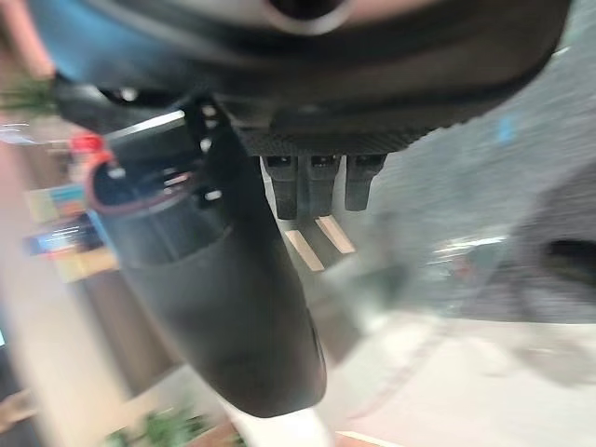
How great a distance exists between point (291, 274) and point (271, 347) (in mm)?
21

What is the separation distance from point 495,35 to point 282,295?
6.4 cm

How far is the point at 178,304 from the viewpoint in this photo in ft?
0.203

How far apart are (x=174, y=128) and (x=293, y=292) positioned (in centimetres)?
4.8

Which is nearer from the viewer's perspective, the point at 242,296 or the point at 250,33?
the point at 250,33

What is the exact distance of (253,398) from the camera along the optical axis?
0.279 ft

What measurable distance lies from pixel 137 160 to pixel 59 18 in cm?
2.2

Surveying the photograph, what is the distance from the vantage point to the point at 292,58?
0.043 meters

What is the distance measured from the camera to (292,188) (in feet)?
0.411

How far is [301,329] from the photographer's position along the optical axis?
8.1cm

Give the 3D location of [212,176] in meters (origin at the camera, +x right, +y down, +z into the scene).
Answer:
(-0.016, -0.011, 0.054)

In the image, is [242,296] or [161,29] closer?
[161,29]

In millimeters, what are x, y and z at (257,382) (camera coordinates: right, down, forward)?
(-11, 43, 81)

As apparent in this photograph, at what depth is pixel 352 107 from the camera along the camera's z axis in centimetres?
5.3

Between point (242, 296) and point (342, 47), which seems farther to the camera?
point (242, 296)

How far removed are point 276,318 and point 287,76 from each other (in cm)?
5.4

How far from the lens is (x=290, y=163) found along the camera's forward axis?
0.111 m

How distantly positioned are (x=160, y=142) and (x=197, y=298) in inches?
1.28

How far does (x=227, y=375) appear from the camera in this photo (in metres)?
0.078

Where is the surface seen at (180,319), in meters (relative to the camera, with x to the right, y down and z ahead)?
(-0.026, 0.020, 0.064)

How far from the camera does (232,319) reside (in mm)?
67
